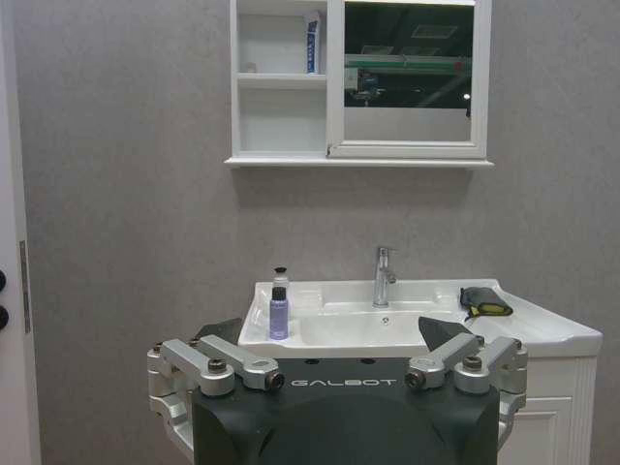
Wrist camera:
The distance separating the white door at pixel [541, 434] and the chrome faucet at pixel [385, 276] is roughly 0.534 m.
